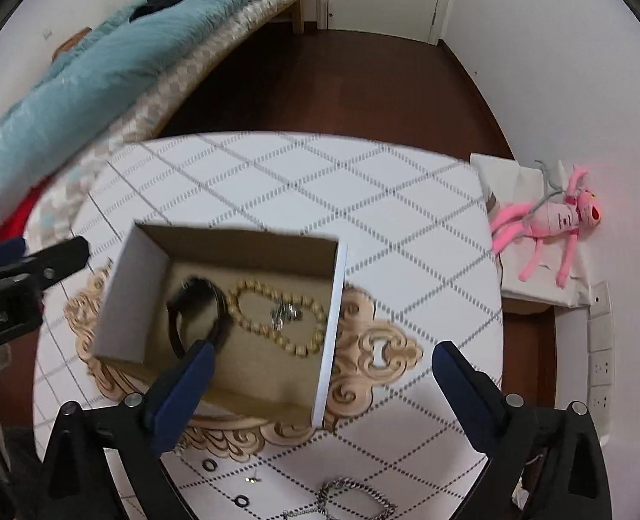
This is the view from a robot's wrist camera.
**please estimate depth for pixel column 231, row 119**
That's 98.2 centimeters.

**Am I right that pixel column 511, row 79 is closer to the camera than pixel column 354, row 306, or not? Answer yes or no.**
No

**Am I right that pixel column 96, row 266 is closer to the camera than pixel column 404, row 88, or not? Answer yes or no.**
Yes

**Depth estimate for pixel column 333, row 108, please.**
100.3 centimeters from the camera.

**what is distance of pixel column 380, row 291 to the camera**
23.1 centimeters.

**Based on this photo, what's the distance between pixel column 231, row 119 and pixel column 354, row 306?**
My estimate is 107.0 centimeters.

